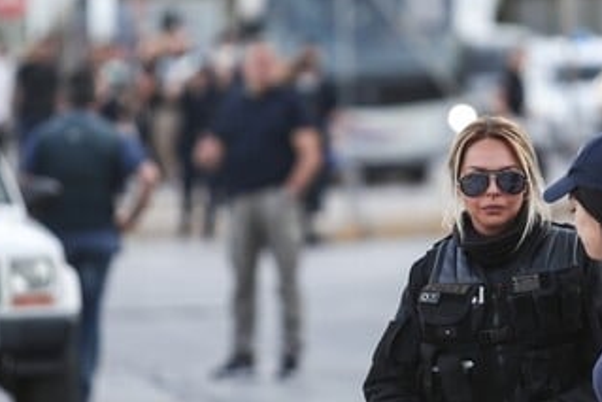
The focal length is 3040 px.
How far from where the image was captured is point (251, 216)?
17.8 m

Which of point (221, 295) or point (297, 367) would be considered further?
point (221, 295)

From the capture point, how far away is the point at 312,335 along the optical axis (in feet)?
70.2

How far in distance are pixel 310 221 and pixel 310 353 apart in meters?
11.0

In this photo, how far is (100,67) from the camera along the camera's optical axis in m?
37.1

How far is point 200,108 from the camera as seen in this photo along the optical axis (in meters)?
33.1

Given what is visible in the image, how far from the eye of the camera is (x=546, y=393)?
6.99 metres

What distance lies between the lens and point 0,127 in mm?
35524

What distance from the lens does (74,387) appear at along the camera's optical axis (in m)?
14.6

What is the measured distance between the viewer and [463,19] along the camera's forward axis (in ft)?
184

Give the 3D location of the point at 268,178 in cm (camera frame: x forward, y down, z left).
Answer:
(1773, -13, 19)

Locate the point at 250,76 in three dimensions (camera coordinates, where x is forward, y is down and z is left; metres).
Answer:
(17.92, -0.73, 0.30)

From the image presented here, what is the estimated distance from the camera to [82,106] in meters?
16.3

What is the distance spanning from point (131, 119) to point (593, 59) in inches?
681

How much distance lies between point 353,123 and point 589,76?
13.5 metres

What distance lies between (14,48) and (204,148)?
25428 millimetres

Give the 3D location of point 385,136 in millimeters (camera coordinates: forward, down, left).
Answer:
(42236, -892, -1180)

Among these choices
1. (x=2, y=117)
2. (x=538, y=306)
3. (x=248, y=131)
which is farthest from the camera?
(x=2, y=117)

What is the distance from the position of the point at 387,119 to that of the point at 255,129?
2421 cm

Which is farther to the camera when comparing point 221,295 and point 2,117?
point 2,117

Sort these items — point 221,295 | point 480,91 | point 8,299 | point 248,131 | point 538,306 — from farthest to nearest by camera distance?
point 480,91 → point 221,295 → point 248,131 → point 8,299 → point 538,306

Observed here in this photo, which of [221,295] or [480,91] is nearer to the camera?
[221,295]

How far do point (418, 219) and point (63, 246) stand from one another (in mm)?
18254
